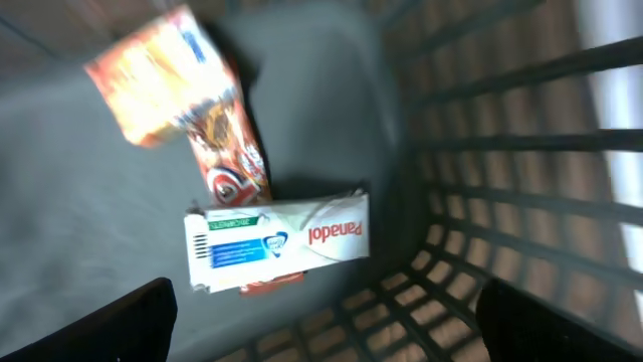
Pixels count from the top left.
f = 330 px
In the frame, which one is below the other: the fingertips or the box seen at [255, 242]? the fingertips
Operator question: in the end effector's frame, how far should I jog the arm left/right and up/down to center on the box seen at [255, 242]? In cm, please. 4 centimeters to the left, then 5 centimeters down
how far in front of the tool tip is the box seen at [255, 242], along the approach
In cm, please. 10 centimeters
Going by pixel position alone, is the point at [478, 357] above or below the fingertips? below
